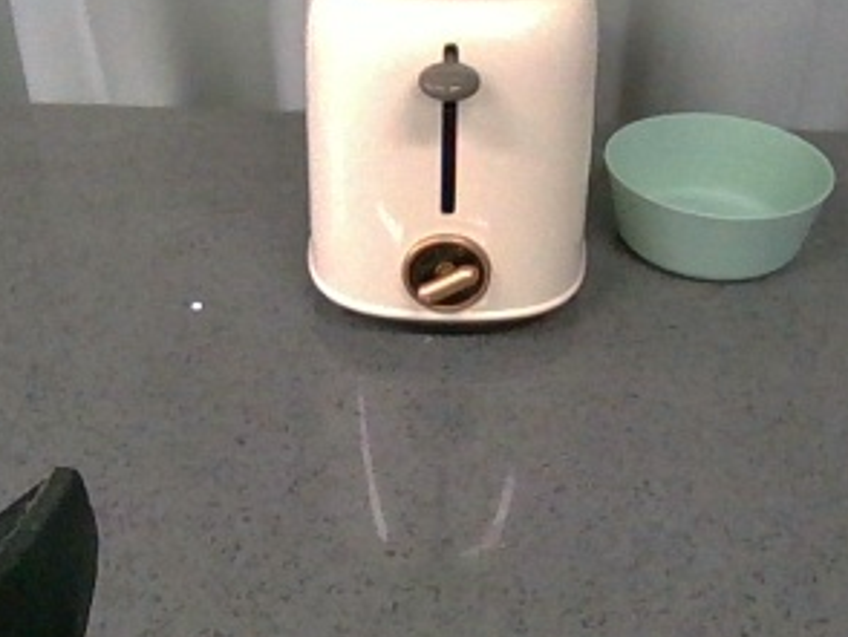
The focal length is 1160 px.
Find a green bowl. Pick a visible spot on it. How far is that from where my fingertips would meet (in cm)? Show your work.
Where the fingertips would meet: at (541, 518), depth ~ 10.2 cm
Green bowl: at (725, 188), depth ~ 66.2 cm
Ahead = object depth - fingertip depth = 66.2 - 10.2 = 56.0 cm
Right of the fingertips ~ 15.5 cm
Down from the fingertips ~ -7.1 cm
Straight-line distance = sqrt(ahead**2 + right**2 + down**2) = sqrt(56.0**2 + 15.5**2 + (-7.1)**2) = 58.5 cm
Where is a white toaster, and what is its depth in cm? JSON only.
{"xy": [451, 79], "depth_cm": 44.7}
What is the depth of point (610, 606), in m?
0.405
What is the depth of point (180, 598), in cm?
40.5
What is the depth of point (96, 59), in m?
0.740
